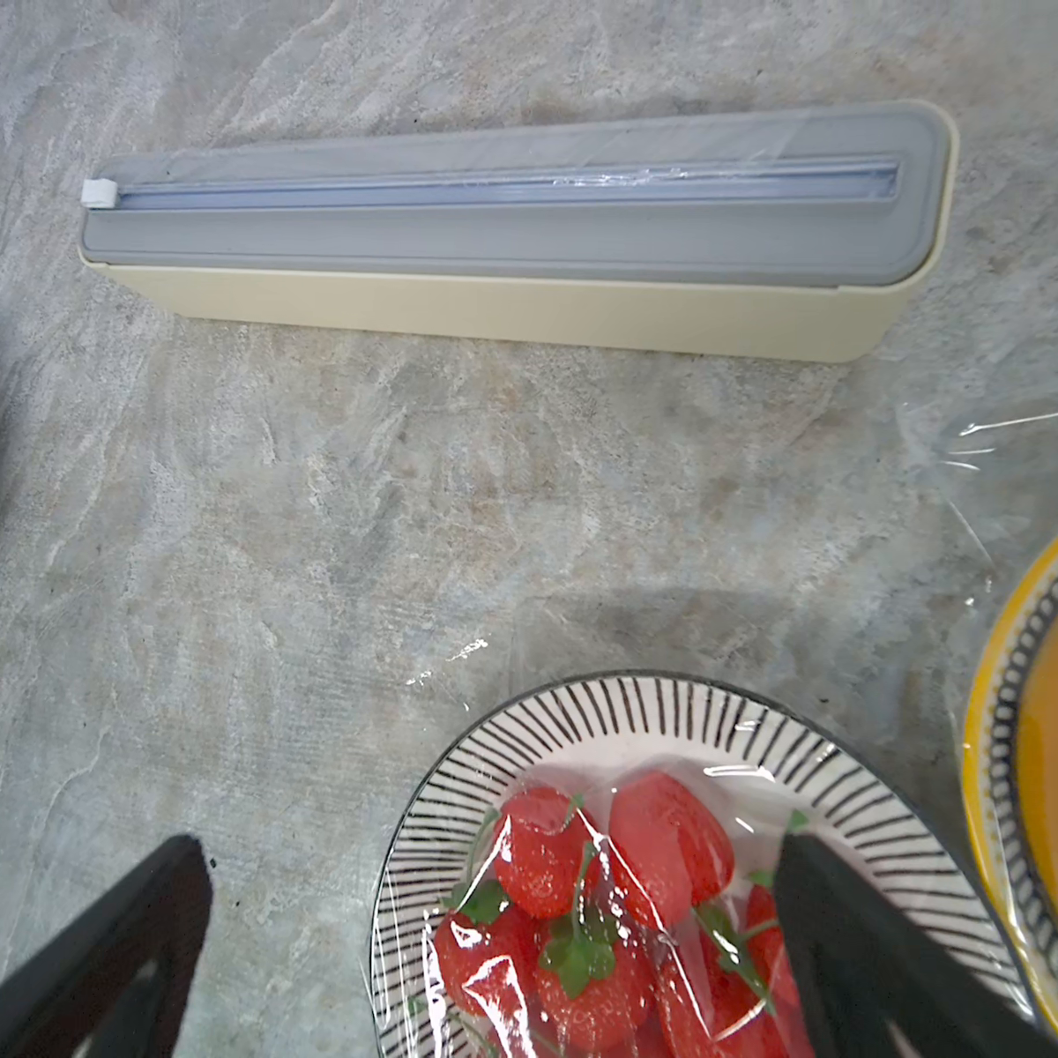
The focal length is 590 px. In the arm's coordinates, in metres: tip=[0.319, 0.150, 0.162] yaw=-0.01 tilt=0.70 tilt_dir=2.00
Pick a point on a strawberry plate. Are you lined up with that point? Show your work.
Strawberry plate: pixel (573, 724)
Where the gripper would land, going straight down: (630, 736)
Error right in the image ≈ -0.020 m
Error up in the image ≈ 0.004 m
Image right, in the arm's axes = (cos(yaw), sin(yaw)) = (cos(-0.01), sin(-0.01)) = (1.000, -0.010)
Image up, in the arm's axes = (-sin(yaw), cos(yaw)) = (0.010, 1.000)
Move = error right × image right + error up × image up = -0.020 × (1.000, -0.010) + 0.004 × (0.010, 1.000) = (-0.020, 0.004) m
New position = tip + move = (0.319, 0.150) + (-0.020, 0.004) = (0.299, 0.154) m
Length of the move = √((-0.020)² + 0.004²) = 0.02040 m
Lined up (within 0.02 m)? 0.02040 ≥ 0.02, so no
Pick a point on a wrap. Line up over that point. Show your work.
Wrap: pixel (617, 880)
Where the gripper would land, going straight down: (630, 736)
Error right in the image ≈ -0.003 m
Error up in the image ≈ -0.041 m
Image right, in the arm's axes = (cos(yaw), sin(yaw)) = (cos(-0.01), sin(-0.01)) = (1.000, -0.010)
Image up, in the arm's axes = (-sin(yaw), cos(yaw)) = (0.010, 1.000)
Move = error right × image right + error up × image up = -0.003 × (1.000, -0.010) + (-0.041) × (0.010, 1.000) = (-0.003, -0.041) m
New position = tip + move = (0.319, 0.150) + (-0.003, -0.041) = (0.316, 0.109) m
Length of the move = √((-0.003)² + (-0.041)²) = 0.041 m
Lined up before the move (within 0.02 m)? 0.041 ≥ 0.02, so no
